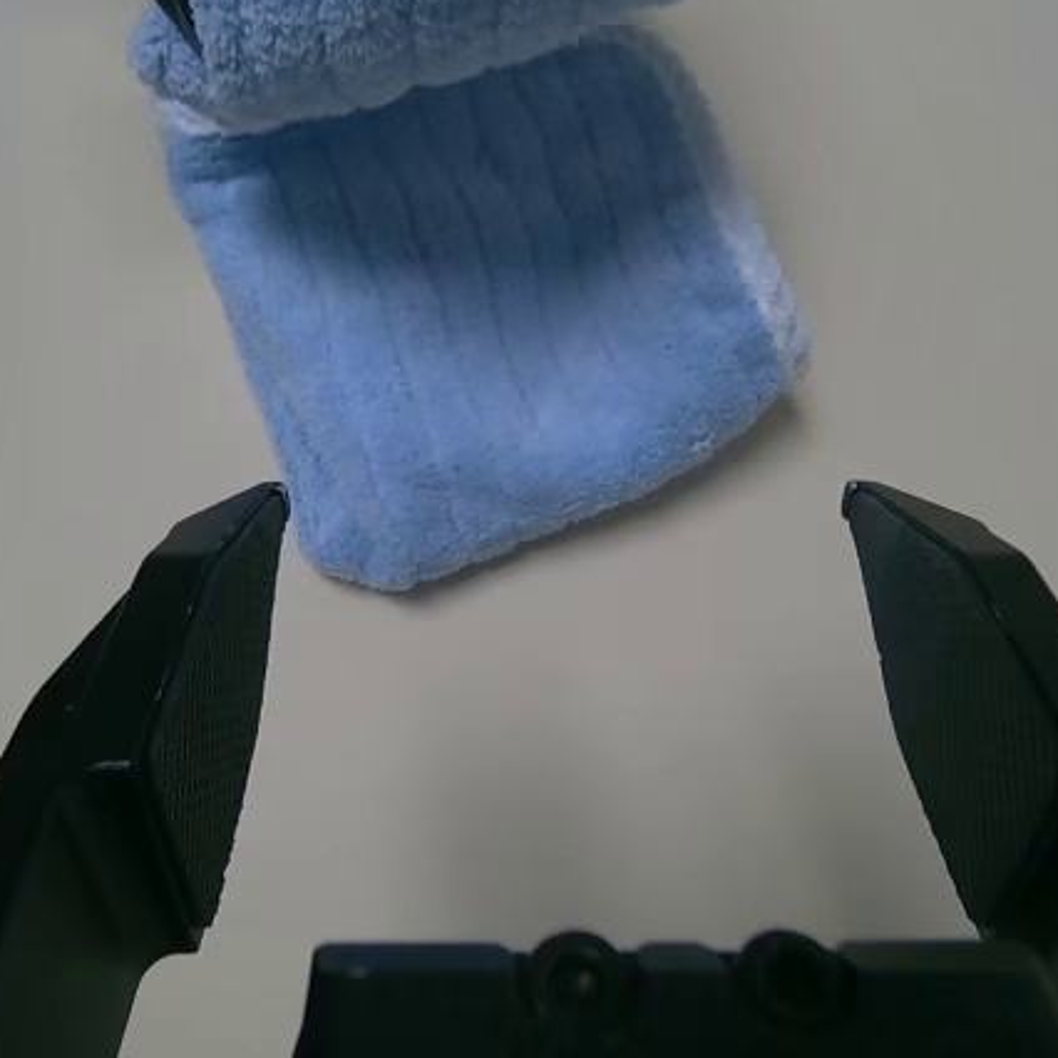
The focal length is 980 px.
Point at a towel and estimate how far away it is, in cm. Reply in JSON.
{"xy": [473, 339], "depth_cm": 24.3}
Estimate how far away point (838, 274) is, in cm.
27.0
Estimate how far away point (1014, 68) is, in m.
0.28
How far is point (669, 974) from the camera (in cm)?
6.0
